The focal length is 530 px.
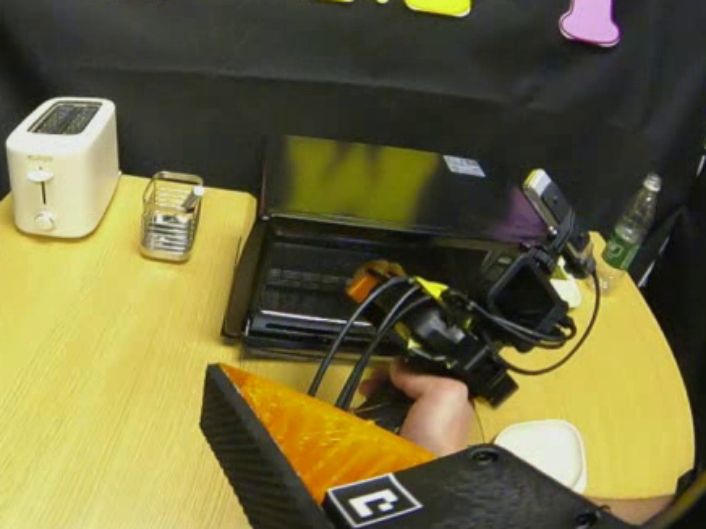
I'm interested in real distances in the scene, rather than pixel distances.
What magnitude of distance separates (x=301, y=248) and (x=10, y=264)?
0.353 m

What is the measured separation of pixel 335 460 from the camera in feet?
0.373

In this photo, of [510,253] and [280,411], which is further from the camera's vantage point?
[510,253]

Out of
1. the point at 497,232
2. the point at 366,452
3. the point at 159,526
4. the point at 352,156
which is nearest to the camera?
the point at 366,452

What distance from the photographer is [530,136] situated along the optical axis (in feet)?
3.147

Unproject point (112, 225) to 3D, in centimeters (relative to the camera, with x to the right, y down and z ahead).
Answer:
(-32.2, -5.6, 64.1)

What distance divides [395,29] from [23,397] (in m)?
0.828

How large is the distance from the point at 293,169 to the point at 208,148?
389mm

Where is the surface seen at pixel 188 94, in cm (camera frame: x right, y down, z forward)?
(-26.5, -32.3, 79.0)

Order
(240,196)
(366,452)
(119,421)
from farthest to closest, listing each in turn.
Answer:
(240,196) > (119,421) > (366,452)

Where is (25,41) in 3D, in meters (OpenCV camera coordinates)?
(-0.509, -0.412, 0.636)

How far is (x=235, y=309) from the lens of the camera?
1.689 ft

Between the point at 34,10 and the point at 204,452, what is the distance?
777 millimetres

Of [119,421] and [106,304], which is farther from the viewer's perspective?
[106,304]

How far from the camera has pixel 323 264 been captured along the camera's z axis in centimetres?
60.9

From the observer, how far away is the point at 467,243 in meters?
0.490

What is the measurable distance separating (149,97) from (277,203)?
0.480 meters

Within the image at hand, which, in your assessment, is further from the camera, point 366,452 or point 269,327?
point 269,327

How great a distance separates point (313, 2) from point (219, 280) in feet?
1.792

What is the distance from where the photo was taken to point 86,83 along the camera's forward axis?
28.38 inches

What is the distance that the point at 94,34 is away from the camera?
0.683m

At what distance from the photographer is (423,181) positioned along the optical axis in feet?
1.849

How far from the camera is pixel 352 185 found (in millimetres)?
524
